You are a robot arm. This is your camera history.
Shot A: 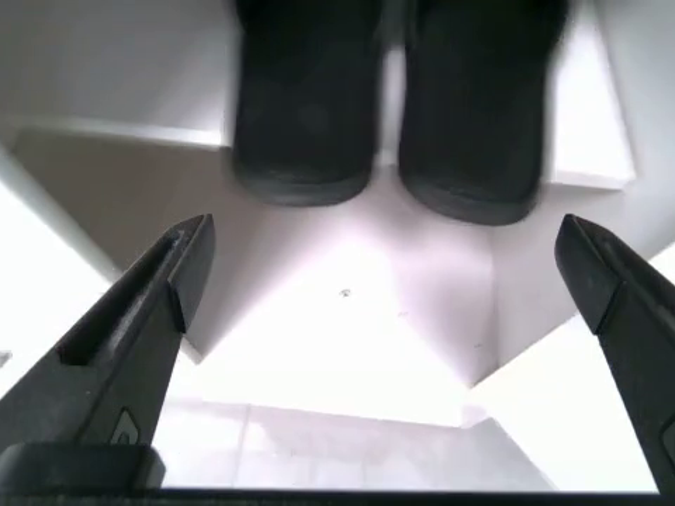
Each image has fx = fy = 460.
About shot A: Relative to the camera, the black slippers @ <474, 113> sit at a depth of 21.1 centimetres.
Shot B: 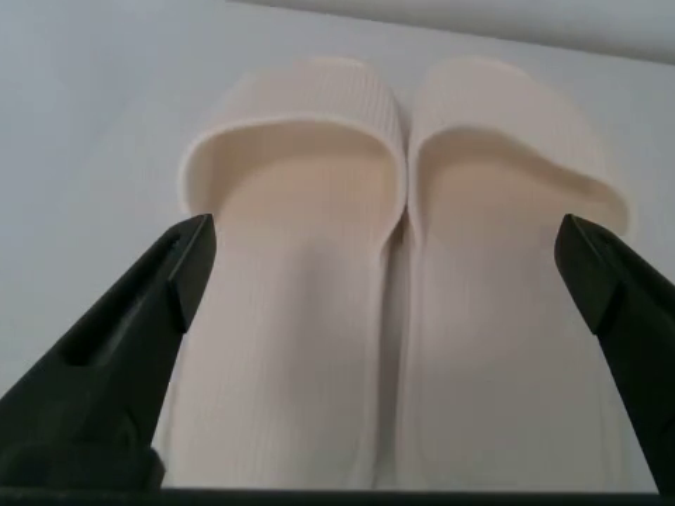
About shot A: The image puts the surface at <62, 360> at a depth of 7.6 centimetres.
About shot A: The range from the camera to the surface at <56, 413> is 6.8 centimetres.
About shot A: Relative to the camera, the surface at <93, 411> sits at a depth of 6.9 centimetres.
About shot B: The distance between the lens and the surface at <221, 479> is 15.4 centimetres.
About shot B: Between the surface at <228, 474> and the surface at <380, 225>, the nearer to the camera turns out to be the surface at <228, 474>.
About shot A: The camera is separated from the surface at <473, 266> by 40.9 centimetres.
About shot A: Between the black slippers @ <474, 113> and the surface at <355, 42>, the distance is 6.6 centimetres.
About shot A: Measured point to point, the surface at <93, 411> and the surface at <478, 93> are 20.3 centimetres apart.
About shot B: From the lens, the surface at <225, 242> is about 21.1 centimetres away.
